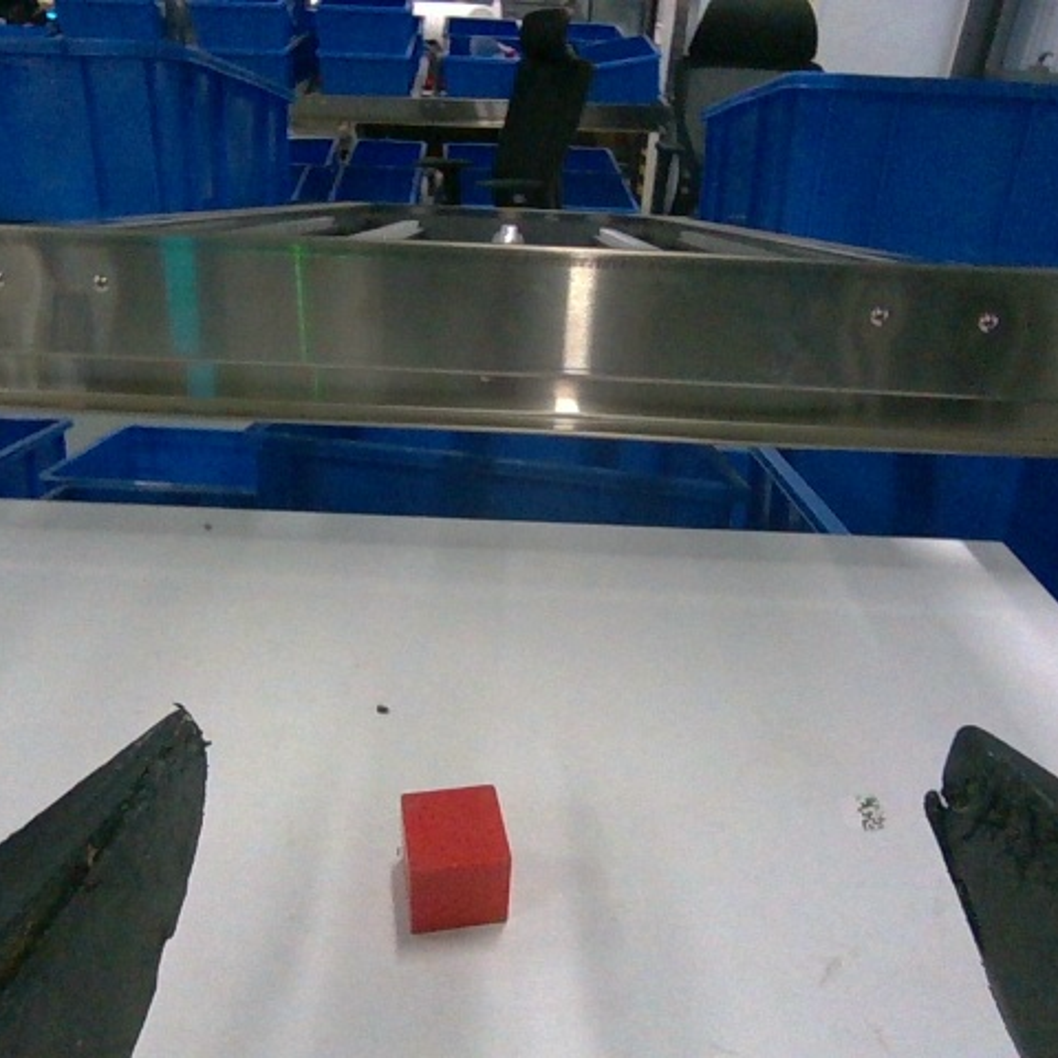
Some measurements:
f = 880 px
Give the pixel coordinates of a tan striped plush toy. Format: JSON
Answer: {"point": null}
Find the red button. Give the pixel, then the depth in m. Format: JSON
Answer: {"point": null, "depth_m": null}
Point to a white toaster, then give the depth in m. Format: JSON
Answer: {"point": null, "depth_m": null}
